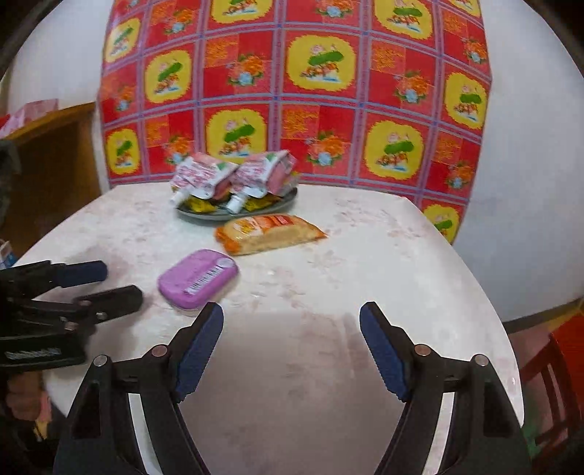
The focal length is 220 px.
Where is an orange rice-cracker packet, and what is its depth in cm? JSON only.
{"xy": [252, 235], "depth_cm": 19.4}
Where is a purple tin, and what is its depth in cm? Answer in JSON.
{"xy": [193, 282], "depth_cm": 14.2}
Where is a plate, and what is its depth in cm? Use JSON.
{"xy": [222, 215], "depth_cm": 23.5}
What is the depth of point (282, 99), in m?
0.326
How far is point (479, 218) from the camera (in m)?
0.403
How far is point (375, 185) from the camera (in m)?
0.396
